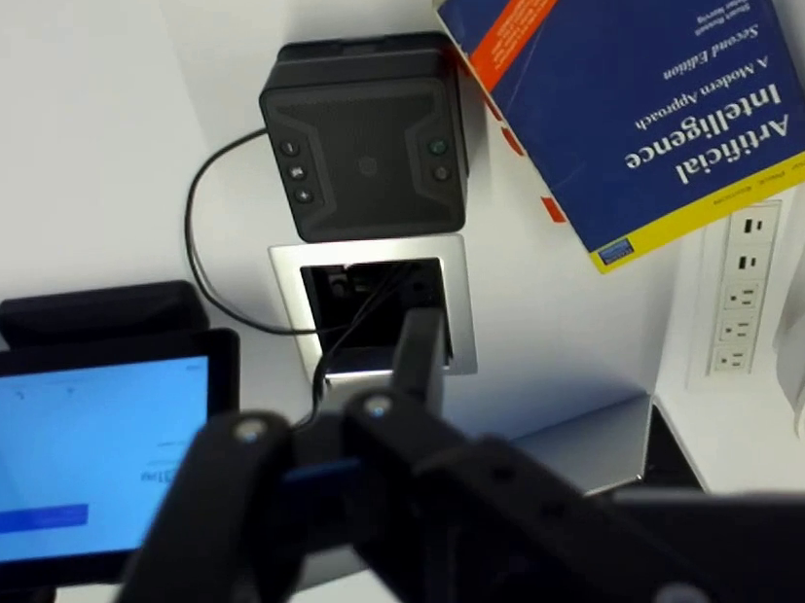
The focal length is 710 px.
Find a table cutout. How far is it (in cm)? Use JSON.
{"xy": [459, 306], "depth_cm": 63.4}
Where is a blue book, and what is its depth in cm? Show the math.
Pixel: (629, 78)
Edges: (504, 124), (771, 1)
Size in pixels = √((771 − 504)² + (124 − 1)²) = 294 px
Actual size ≈ 18.4 cm
Distance = focal length × actual size / size in pixels = 710 × 18.4 / 294 = 44.4 cm
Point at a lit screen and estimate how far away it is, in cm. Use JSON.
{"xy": [65, 457], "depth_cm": 54.0}
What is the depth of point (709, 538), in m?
0.09
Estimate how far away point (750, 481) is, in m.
0.80
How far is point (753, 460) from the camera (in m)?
0.78
